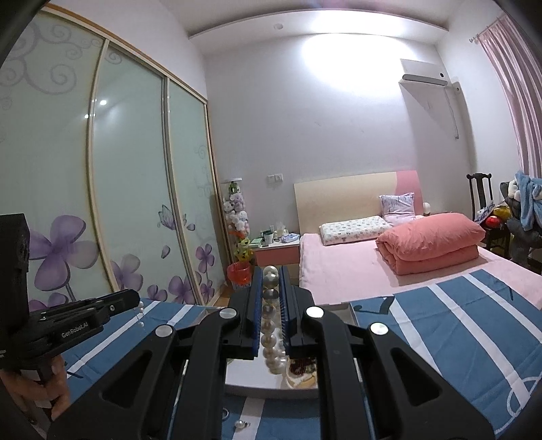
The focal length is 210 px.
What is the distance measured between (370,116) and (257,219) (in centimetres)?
181.2

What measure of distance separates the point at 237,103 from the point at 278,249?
178.8 cm

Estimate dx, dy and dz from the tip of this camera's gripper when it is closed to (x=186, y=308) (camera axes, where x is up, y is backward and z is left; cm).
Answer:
(-21.1, -38.4, 23.7)

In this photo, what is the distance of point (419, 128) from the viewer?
1.907 metres

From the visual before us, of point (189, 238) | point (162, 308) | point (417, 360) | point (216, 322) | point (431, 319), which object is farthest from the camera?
point (189, 238)

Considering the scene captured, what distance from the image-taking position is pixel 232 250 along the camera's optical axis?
2489 millimetres

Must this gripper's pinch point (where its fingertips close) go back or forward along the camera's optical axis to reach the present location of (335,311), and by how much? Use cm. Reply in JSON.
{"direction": "forward", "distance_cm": 25.8}

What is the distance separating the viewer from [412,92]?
183.8cm

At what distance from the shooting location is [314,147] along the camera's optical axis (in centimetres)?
218.6

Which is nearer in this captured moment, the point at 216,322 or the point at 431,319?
the point at 216,322

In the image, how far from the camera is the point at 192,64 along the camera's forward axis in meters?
1.878

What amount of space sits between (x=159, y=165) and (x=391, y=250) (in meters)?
1.812

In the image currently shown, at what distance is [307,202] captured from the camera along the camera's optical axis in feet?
7.301

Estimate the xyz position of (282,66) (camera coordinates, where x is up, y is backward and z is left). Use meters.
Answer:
(1.905, -2.079, -0.144)

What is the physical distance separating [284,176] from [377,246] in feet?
4.137

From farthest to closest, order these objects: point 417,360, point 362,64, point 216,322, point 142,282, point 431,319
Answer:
point 362,64 → point 142,282 → point 431,319 → point 216,322 → point 417,360

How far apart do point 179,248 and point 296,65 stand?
2.433 m

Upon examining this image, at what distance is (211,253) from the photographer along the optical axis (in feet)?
6.827

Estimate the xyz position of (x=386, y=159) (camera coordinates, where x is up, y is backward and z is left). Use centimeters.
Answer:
(68.8, -205.7, -131.4)

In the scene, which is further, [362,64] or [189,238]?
[362,64]

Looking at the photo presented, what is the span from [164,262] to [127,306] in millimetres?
1408

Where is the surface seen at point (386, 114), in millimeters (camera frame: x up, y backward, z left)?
(1246, -1969, -1367)

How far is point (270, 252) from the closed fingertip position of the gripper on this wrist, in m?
1.967

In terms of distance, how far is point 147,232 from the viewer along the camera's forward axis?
1.254 m

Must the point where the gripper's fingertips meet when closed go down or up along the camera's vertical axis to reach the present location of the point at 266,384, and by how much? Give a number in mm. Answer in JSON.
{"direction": "down", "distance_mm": 215}

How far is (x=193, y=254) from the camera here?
5.739 feet

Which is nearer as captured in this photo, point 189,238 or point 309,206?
point 189,238
